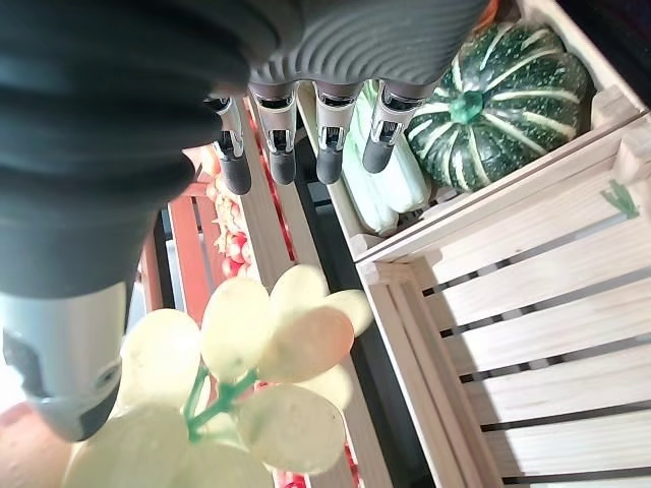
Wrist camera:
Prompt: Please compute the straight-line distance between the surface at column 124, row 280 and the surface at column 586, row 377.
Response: 0.566m

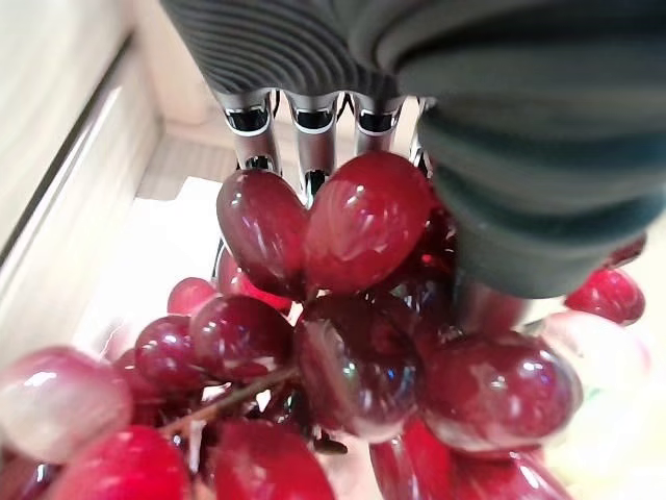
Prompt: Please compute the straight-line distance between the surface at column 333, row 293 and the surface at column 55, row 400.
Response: 0.061m

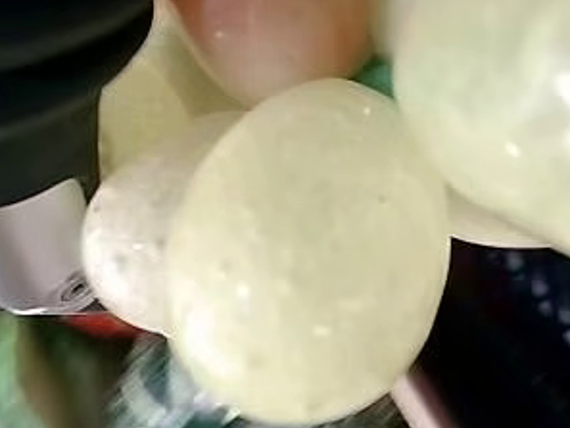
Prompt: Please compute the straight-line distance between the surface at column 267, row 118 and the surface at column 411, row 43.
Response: 0.018m

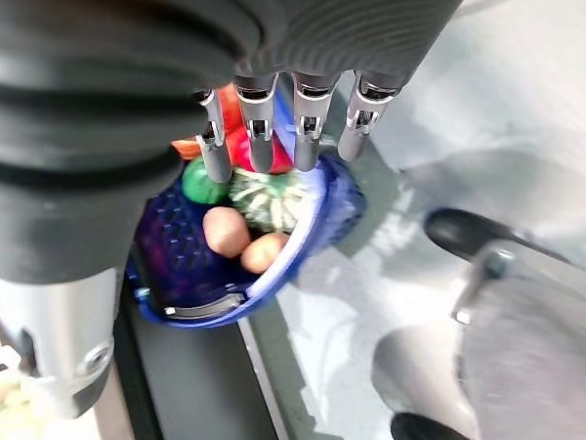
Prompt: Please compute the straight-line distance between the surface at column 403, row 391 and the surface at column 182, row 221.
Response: 0.528m

